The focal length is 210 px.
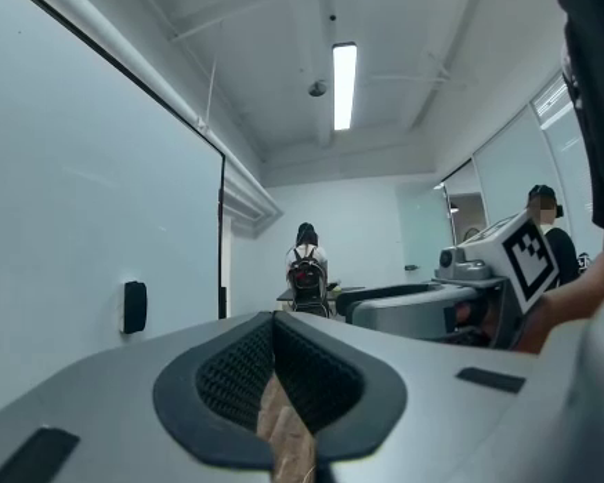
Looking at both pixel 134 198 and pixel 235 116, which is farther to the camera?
pixel 235 116

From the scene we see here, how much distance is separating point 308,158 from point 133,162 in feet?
12.32

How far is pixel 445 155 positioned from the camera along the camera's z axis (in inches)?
122.77

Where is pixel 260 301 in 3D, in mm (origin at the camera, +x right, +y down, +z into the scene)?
(-718, 1079, 3612)

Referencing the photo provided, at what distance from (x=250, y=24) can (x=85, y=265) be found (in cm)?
249.0

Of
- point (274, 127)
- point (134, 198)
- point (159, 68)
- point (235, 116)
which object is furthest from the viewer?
point (274, 127)

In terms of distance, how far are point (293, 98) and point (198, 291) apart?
118.78 inches

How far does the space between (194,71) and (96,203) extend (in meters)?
2.22

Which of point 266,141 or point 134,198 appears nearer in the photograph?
point 134,198

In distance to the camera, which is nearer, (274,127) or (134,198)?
(134,198)

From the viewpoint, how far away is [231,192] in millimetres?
2540

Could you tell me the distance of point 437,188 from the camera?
344.0 cm

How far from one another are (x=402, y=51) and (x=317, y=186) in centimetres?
250.3

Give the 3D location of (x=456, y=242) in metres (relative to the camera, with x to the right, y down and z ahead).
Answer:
(2.683, 0.068, 3.262)

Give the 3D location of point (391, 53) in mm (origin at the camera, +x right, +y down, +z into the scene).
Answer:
(1204, -2287, 1914)

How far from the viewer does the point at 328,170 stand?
3.75 m

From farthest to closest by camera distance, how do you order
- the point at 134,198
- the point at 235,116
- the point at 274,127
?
1. the point at 274,127
2. the point at 235,116
3. the point at 134,198

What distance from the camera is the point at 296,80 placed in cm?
229.2

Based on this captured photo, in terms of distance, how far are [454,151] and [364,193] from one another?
1.69 metres

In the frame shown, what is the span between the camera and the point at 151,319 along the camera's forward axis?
0.46 m

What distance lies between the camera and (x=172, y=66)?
1.24 metres

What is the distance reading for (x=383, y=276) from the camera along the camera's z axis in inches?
134.35

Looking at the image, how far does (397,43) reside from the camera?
5.783 feet
